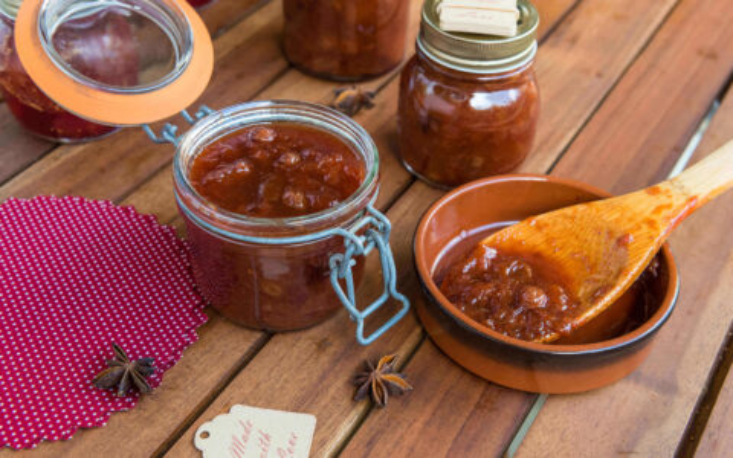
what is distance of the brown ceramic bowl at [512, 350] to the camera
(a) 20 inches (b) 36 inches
(a) 20 inches
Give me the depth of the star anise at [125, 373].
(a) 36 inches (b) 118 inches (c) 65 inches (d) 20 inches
(d) 20 inches
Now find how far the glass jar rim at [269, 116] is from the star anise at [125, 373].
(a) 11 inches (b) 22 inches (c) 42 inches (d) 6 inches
(d) 6 inches
